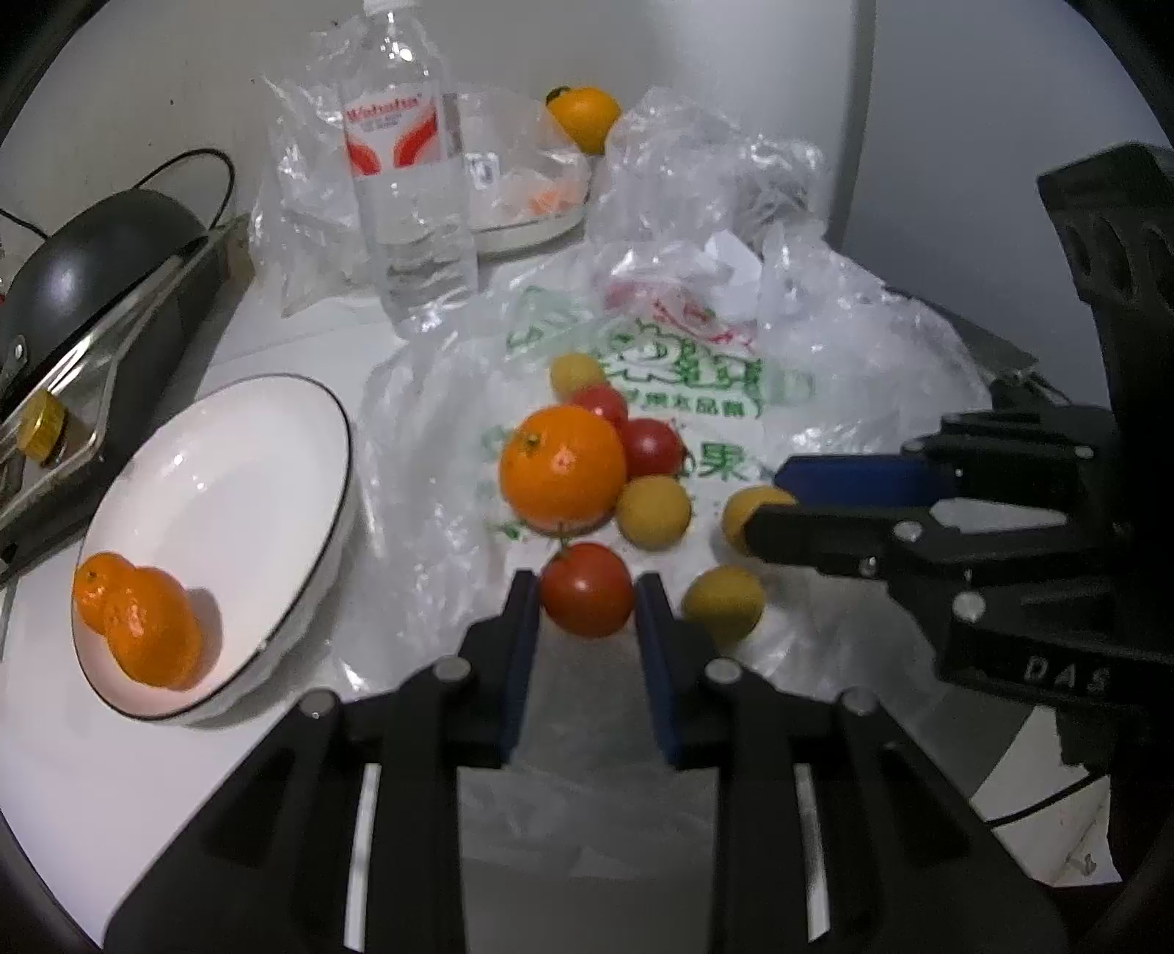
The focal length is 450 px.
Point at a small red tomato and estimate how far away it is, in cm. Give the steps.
Position in the image: (585, 588)
Edge pixels: (553, 556), (622, 625)
Size in the image = √((622 − 553)² + (625 − 556)²) = 98 px
Physical size ≈ 2.6 cm
Depth = focal length × physical size / size in the image = 450 × 2.6 / 98 = 11.9 cm
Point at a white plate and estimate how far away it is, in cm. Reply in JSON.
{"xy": [234, 498], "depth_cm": 16.9}
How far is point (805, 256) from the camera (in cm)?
23.1
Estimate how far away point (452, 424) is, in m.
0.180
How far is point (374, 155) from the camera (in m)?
0.169
